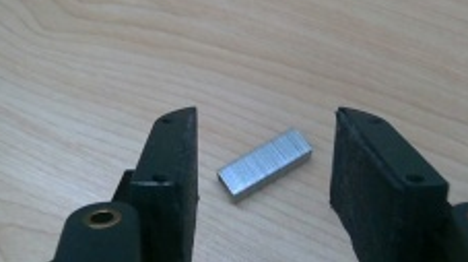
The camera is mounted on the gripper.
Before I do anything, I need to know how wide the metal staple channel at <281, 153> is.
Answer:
Roughly 1.3 cm.
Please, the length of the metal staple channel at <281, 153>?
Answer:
Roughly 3.4 cm.
